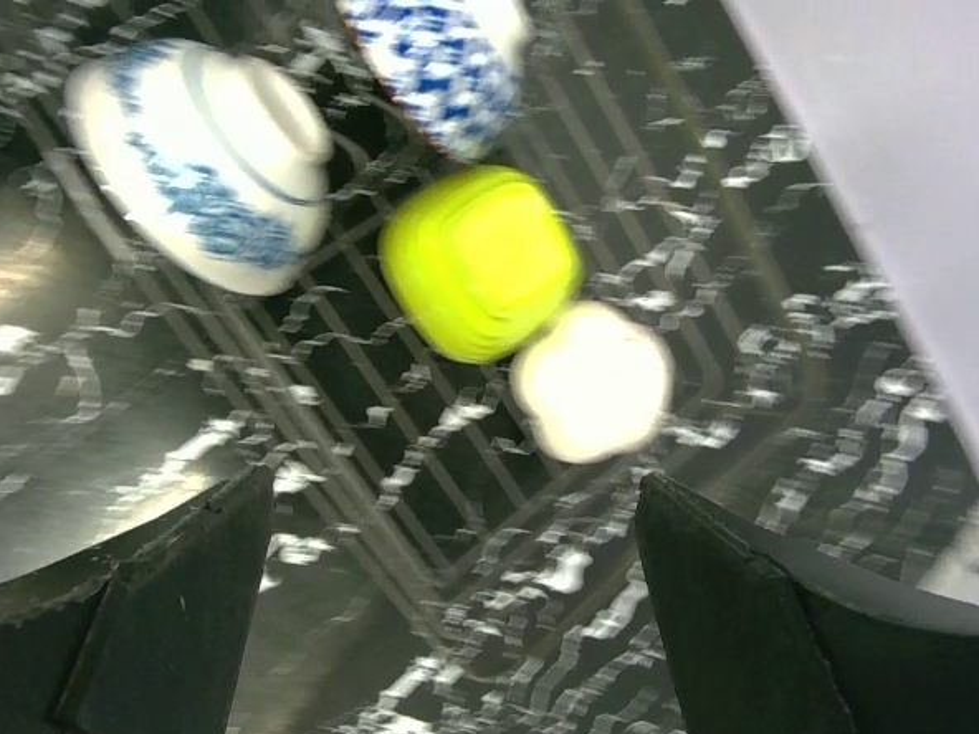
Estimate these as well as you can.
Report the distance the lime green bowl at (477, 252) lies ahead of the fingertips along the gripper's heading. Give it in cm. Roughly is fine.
about 19 centimeters
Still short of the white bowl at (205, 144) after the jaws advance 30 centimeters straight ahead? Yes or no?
no
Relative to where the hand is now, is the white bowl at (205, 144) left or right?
left
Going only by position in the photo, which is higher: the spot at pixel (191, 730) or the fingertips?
the fingertips
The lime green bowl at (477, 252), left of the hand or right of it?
right
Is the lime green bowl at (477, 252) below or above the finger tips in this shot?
above
